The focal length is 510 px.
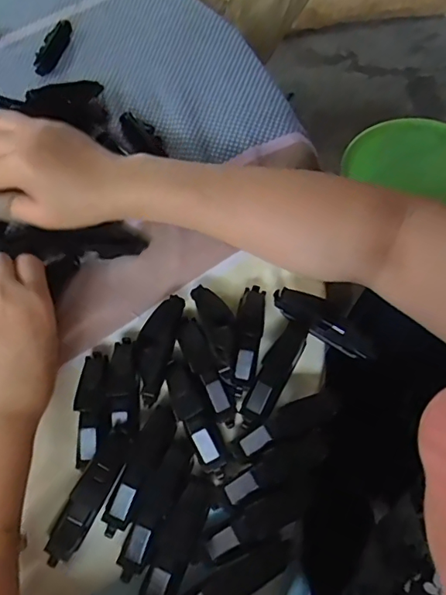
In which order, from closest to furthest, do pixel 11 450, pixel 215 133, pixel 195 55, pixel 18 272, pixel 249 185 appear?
pixel 11 450
pixel 18 272
pixel 249 185
pixel 215 133
pixel 195 55

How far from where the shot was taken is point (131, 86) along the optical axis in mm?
515

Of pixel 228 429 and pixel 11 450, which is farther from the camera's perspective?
pixel 228 429

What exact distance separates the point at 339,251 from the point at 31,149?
0.228 metres

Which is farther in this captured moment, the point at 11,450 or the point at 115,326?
the point at 115,326

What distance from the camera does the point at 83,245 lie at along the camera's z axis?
0.399m

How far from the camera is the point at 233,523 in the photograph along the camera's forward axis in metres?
0.294

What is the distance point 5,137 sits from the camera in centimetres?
35.6

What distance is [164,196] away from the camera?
1.211ft

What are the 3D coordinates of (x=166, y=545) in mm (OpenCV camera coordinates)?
(-31, 139, 293)

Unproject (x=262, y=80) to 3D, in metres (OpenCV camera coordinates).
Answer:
(0.039, -0.217, 0.507)

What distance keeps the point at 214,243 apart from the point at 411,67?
1734 millimetres

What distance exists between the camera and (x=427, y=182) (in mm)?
1268

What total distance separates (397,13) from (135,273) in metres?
1.903

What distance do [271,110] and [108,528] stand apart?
1.269ft

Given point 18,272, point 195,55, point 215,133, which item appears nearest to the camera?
point 18,272

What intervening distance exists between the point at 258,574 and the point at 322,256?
209 mm

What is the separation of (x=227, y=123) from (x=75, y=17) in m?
0.259

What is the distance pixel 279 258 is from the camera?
1.265 feet

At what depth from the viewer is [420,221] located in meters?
0.351

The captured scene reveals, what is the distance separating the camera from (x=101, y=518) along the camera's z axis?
309 millimetres

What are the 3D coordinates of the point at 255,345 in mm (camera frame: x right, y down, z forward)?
(22, 33, 348)
